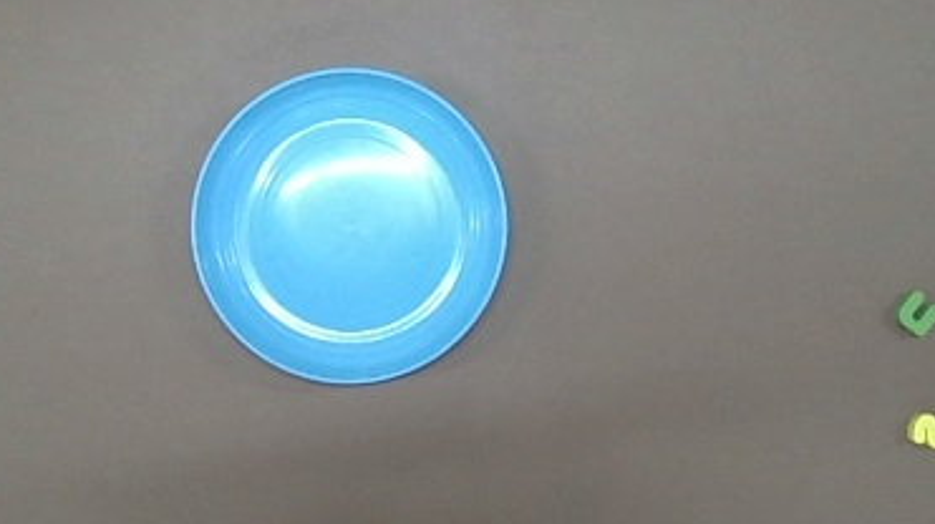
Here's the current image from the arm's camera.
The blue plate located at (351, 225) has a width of 0.195 m.
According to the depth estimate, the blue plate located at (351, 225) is 0.623 m from the camera.
